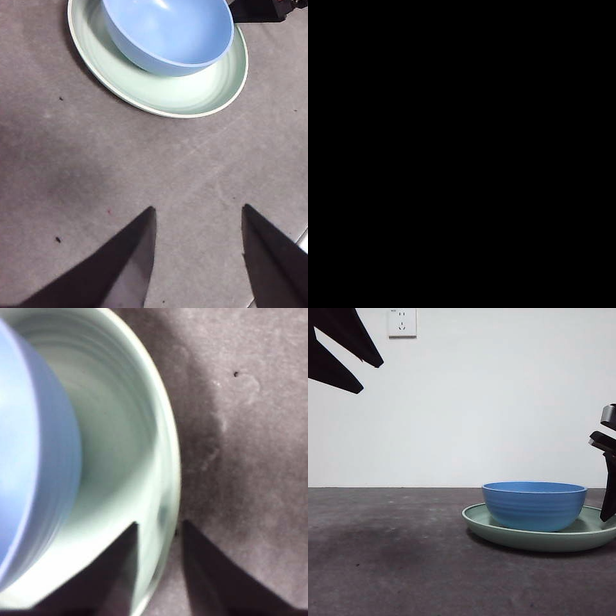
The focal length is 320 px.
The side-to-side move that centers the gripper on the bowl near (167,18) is 1.6 inches to the left.
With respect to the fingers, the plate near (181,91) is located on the left.
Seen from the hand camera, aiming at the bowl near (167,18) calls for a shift up.
